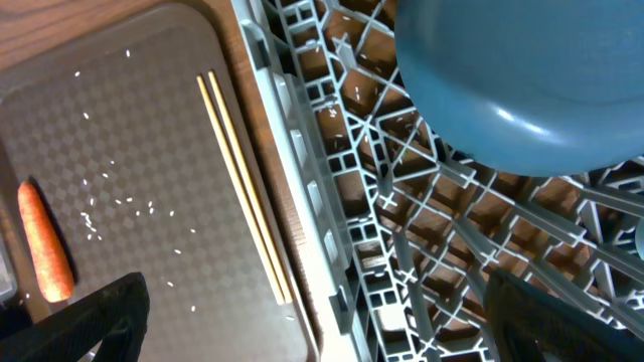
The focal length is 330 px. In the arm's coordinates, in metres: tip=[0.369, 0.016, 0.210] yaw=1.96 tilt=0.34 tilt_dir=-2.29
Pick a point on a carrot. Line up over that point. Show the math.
Carrot: at (54, 277)
Where the gripper would land: (355, 188)
Gap right in the image ≈ -0.324 m
Gap up in the image ≈ -0.104 m
Image right, in the arm's axes = (cos(yaw), sin(yaw)) = (cos(1.96), sin(1.96)) = (-0.379, 0.925)
Image up, in the arm's axes = (-sin(yaw), cos(yaw)) = (-0.925, -0.379)
Move = gap right · image right + gap up · image up = -0.324 · (-0.379, 0.925) + (-0.104) · (-0.925, -0.379) = (0.219, -0.260) m
Target = tip + move = (0.369, 0.016) + (0.219, -0.260) = (0.588, -0.244) m
Length of the move = √(0.219² + (-0.260)²) = 0.340 m
Lined up to begin with (within 0.02 m)? 0.340 ≥ 0.02, so no
